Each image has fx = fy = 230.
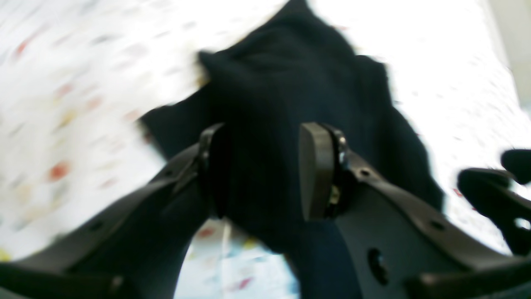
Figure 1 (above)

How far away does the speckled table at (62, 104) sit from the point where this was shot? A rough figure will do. 169 millimeters
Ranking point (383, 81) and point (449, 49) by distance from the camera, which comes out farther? point (449, 49)
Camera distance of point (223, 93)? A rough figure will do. 202 millimeters
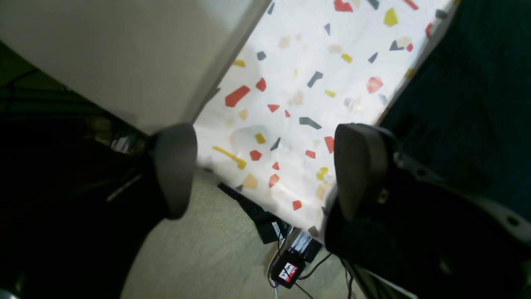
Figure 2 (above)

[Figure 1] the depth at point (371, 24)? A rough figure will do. 346 millimeters
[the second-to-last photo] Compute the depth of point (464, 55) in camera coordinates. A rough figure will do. 428 millimeters
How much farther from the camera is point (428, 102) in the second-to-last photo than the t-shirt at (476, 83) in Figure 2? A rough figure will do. 171 millimeters
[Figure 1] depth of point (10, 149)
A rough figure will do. 153 millimeters
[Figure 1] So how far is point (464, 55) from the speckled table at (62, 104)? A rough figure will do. 611 millimeters
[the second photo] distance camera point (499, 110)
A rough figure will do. 191 millimeters
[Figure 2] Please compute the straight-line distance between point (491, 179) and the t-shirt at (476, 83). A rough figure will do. 86 millimeters
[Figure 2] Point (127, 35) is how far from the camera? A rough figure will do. 172 millimeters
